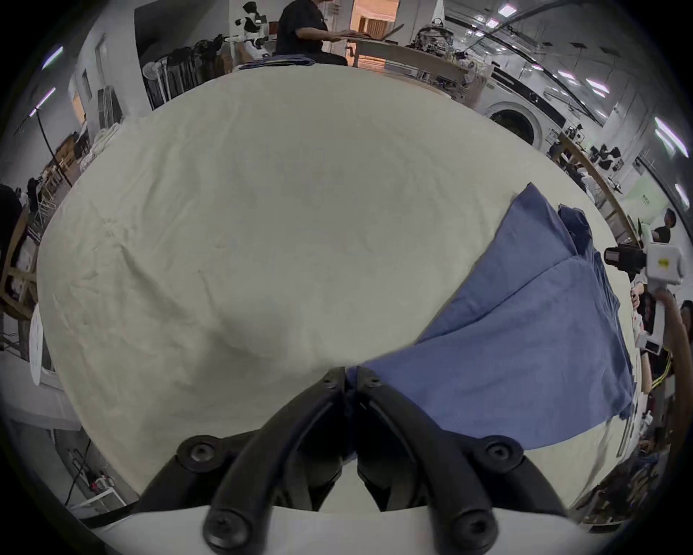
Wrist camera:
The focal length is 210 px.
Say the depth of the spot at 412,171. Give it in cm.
around 20.4 cm
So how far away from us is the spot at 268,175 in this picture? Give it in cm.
around 17.2 cm
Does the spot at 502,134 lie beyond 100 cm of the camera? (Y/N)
N
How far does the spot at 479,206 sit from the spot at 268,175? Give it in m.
around 0.232 m
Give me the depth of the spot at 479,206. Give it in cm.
around 20.0 cm
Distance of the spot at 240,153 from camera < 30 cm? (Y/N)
Y
